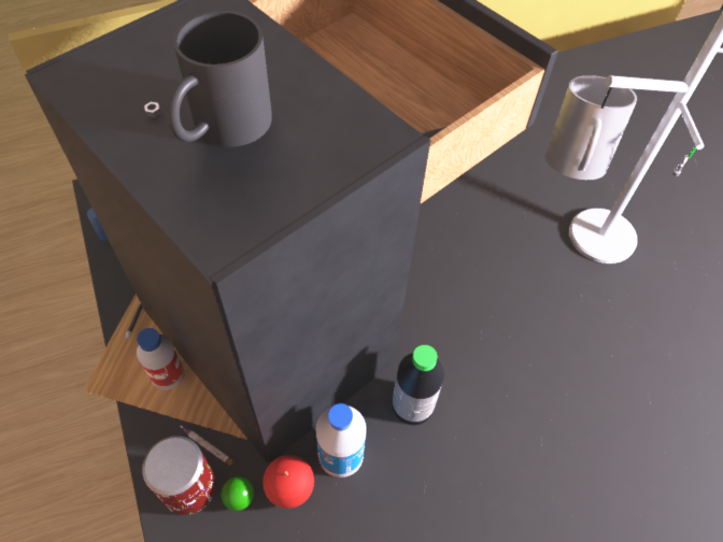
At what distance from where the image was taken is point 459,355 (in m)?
1.004

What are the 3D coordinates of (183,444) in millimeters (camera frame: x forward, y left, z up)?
(802, 224, -218)

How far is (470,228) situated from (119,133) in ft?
2.268

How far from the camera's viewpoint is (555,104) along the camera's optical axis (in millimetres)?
1320

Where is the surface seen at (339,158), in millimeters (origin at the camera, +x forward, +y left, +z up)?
(581, 20, 102)

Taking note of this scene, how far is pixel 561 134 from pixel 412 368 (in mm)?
383

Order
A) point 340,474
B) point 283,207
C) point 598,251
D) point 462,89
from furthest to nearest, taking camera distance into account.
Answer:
1. point 598,251
2. point 340,474
3. point 462,89
4. point 283,207

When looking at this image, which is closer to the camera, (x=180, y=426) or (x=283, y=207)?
(x=283, y=207)

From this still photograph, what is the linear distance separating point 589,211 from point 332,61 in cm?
57.0

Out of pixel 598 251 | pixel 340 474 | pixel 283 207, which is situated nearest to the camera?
pixel 283 207

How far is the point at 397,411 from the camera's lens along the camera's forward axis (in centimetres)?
92.7

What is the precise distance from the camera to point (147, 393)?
37.47 inches

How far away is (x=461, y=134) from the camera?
66.3 cm

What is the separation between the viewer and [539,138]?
4.156ft

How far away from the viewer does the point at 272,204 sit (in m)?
0.550

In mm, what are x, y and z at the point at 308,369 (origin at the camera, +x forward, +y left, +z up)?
(763, 63, -117)

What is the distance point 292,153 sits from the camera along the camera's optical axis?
1.914 feet

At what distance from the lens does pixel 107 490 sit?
1777mm

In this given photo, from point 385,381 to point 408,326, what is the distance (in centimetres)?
10.2

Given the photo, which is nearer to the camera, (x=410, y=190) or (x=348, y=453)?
(x=410, y=190)

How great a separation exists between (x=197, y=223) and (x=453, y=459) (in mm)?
555

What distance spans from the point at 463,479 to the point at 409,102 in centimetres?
51.4

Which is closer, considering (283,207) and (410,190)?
(283,207)
